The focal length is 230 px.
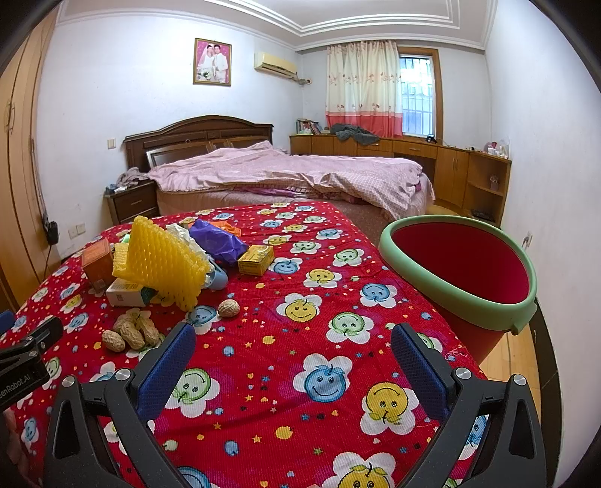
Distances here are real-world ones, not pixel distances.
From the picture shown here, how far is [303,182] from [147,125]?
1867mm

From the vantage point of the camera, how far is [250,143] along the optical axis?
2.710 meters

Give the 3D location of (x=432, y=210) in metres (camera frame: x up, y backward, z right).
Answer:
(0.541, -2.325, 1.587)

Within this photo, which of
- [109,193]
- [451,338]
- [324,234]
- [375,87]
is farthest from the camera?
[375,87]

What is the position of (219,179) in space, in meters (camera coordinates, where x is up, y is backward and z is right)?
(0.479, -1.324, -0.468)

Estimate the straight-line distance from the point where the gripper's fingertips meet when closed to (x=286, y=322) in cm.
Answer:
5.3

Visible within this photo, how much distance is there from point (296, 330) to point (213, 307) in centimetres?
8.1

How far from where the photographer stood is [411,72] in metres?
2.308

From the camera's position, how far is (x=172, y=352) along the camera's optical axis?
8.3 centimetres

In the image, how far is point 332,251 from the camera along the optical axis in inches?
11.19

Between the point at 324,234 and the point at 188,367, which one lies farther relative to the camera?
the point at 324,234

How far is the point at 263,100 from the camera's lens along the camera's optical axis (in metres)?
2.763

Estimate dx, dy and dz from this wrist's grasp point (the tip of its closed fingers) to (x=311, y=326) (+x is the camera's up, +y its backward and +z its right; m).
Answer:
(-0.017, -0.045, 0.012)

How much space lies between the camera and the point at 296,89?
3.197 metres

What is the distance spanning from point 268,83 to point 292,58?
0.828 m

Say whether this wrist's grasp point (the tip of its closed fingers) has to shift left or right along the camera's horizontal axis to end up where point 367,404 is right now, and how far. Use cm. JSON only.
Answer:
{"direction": "right", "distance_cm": 4.1}

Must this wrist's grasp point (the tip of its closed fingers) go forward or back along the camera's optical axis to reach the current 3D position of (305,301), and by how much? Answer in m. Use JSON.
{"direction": "forward", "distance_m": 0.074}

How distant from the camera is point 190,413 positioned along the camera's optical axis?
105 millimetres

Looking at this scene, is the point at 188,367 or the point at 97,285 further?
the point at 97,285

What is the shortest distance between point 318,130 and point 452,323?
12.665ft

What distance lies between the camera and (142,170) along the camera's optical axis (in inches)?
68.34

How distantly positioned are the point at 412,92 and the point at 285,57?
203.8 cm

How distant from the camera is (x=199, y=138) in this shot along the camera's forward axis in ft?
7.040

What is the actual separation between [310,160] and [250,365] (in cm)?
207.1

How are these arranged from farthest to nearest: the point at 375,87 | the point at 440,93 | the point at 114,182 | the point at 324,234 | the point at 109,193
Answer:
the point at 375,87, the point at 440,93, the point at 114,182, the point at 109,193, the point at 324,234

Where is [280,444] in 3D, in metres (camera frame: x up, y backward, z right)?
(-0.098, -0.093, -0.008)

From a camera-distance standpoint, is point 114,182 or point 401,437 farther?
point 114,182
